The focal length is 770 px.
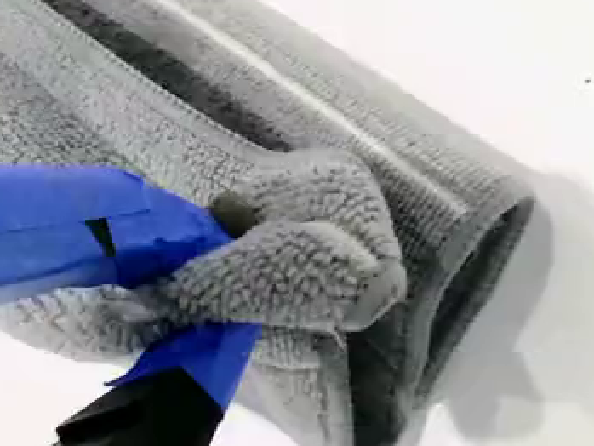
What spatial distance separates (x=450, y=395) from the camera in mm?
191

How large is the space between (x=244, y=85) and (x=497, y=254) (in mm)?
67

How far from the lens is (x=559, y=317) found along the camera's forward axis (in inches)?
6.71

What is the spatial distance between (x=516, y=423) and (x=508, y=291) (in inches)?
1.30

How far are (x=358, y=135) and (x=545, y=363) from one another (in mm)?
69

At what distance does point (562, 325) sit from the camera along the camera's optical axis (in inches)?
6.72

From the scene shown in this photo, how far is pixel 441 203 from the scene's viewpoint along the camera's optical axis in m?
0.146

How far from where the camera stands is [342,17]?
176 mm

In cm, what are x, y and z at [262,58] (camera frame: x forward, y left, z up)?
(17.0, 0.8, 3.7)

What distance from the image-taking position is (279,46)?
17.5cm

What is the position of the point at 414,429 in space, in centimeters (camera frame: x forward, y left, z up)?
(20.0, -3.0, -5.3)

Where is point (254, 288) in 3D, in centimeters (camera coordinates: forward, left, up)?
(12.0, 0.7, -1.0)

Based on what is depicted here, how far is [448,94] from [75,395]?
0.567ft

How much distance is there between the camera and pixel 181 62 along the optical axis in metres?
0.175

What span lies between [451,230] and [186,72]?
7.2cm

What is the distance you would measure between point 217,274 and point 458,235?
4.9 centimetres

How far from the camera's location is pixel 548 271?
0.169 meters

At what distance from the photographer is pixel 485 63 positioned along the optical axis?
0.162 meters
